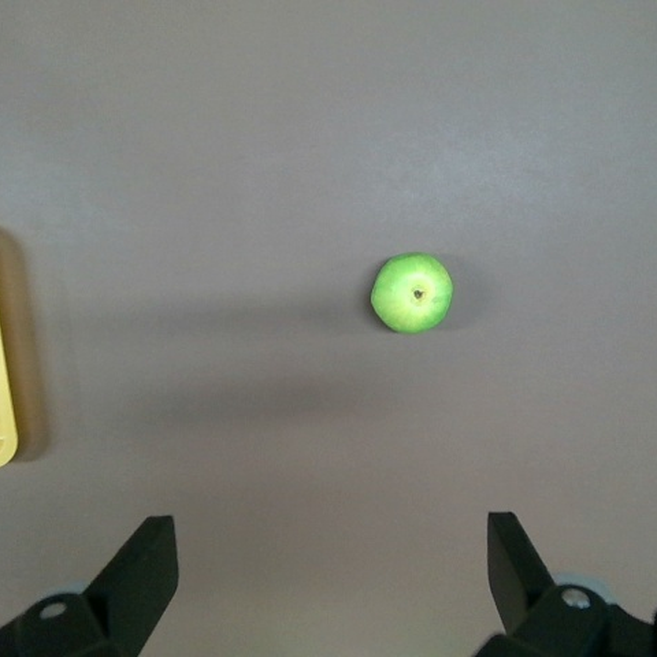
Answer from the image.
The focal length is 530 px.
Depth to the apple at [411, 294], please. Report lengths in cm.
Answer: approximately 49.8 centimetres
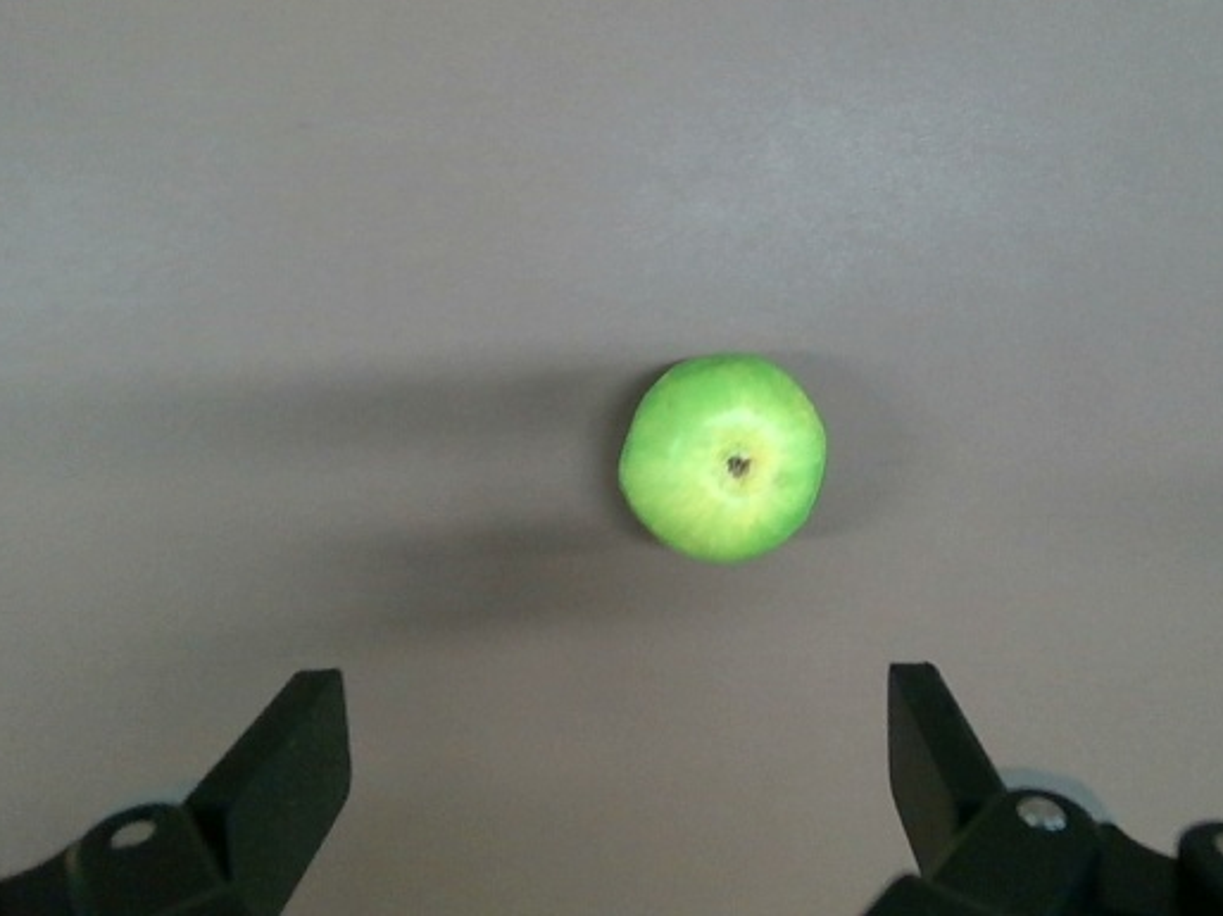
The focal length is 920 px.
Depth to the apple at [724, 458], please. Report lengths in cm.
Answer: approximately 33.6 centimetres
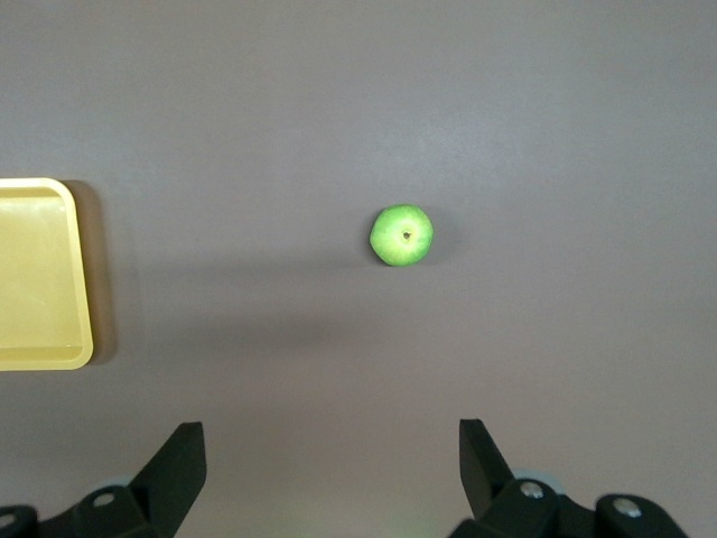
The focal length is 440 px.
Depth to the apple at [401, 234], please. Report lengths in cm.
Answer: approximately 53.0 centimetres
